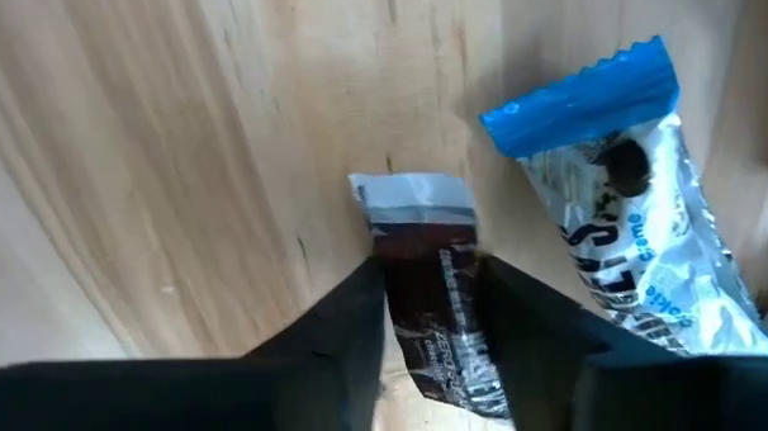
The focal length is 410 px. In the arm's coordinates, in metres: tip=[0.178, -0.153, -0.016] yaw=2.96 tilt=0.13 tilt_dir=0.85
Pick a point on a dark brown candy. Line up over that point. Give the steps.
Dark brown candy: pixel (425, 260)
Where the gripper would land: (440, 272)
Gap right in the picture ≈ -0.004 m
Gap up in the picture ≈ 0.014 m
Picture right, in the arm's axes = (cos(yaw), sin(yaw)) = (cos(2.96), sin(2.96)) = (-0.984, 0.181)
Picture up, in the arm's axes = (-sin(yaw), cos(yaw)) = (-0.181, -0.984)
Move = gap right · picture right + gap up · picture up = -0.004 · (-0.984, 0.181) + 0.014 · (-0.181, -0.984) = (0.001, -0.015) m
Goal = tip + move = (0.178, -0.153) + (0.001, -0.015) = (0.179, -0.168) m
Distance to move = √(0.001² + (-0.015)²) = 0.015 m
Lined up to begin with (within 0.02 m)? 0.015 < 0.02, so yes
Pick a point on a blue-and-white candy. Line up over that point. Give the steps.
Blue-and-white candy: pixel (621, 216)
Where the gripper would land: (440, 272)
Gap right in the picture ≈ 0.032 m
Gap up in the picture ≈ 0.030 m
Picture right, in the arm's axes = (cos(yaw), sin(yaw)) = (cos(2.96), sin(2.96)) = (-0.984, 0.181)
Picture up, in the arm's axes = (-sin(yaw), cos(yaw)) = (-0.181, -0.984)
Move = gap right · picture right + gap up · picture up = 0.032 · (-0.984, 0.181) + 0.030 · (-0.181, -0.984) = (-0.037, -0.024) m
Goal = tip + move = (0.178, -0.153) + (-0.037, -0.024) = (0.141, -0.177) m
Distance to move = √((-0.037)² + (-0.024)²) = 0.044 m
Lined up to begin with (within 0.02 m)? 0.044 ≥ 0.02, so no
